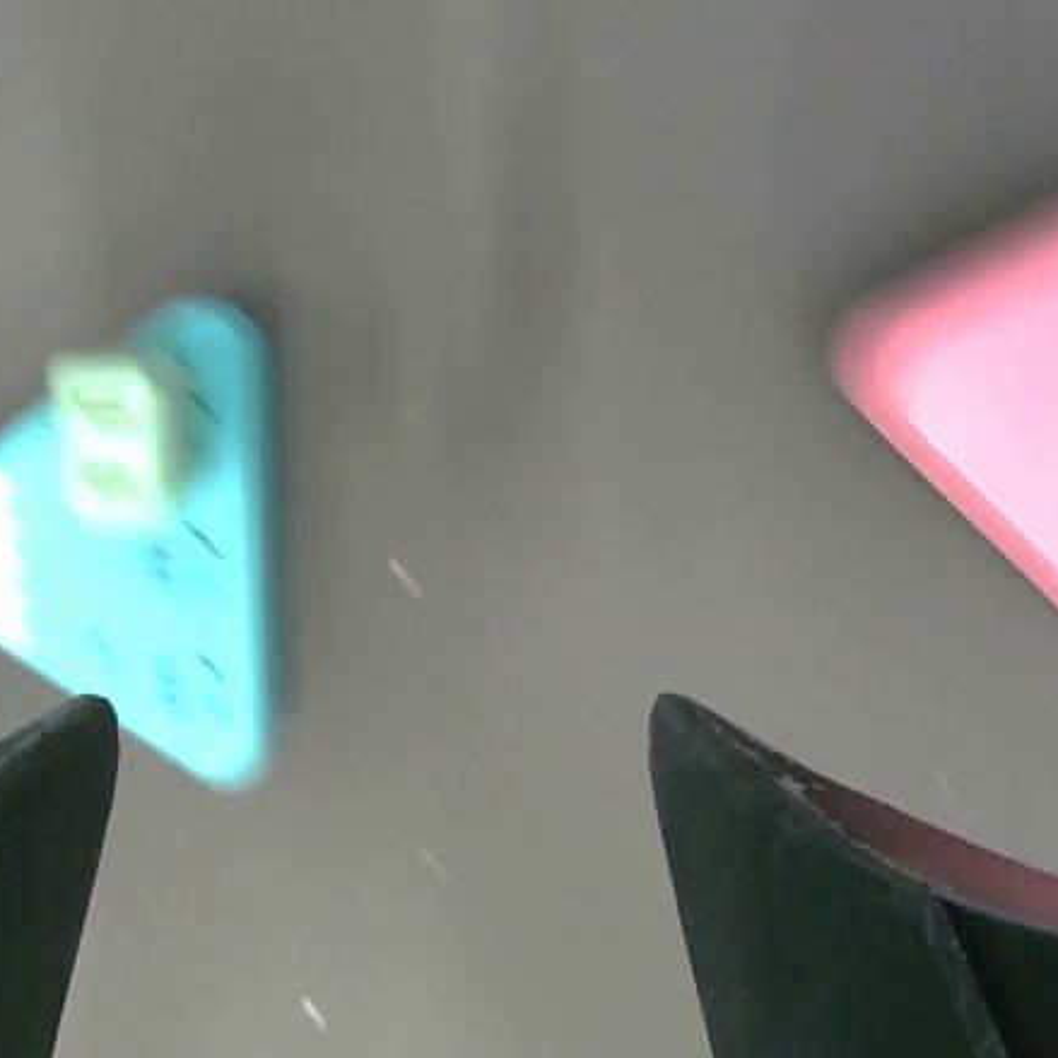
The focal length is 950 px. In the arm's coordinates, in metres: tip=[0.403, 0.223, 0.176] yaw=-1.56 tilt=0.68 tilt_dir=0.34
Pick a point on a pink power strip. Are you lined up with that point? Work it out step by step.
Pink power strip: pixel (1015, 367)
Where the gripper would land if lowered vertically: (515, 535)
Error right in the picture ~ 0.120 m
Error up in the picture ~ 0.055 m
Picture right, in the arm's axes = (cos(yaw), sin(yaw)) = (cos(-1.56), sin(-1.56)) = (0.011, -1.000)
Picture up, in the arm's axes = (-sin(yaw), cos(yaw)) = (1.000, 0.011)
Move = error right * picture right + error up * picture up = 0.120 * (0.011, -1.000) + 0.055 * (1.000, 0.011) = (0.056, -0.119) m
Goal = tip + move = (0.403, 0.223) + (0.056, -0.119) = (0.459, 0.104) m
Length of the move = sqrt(0.056**2 + (-0.119)**2) = 0.132 m
Lined up (within 0.02 m)? 0.132 >= 0.02, so no
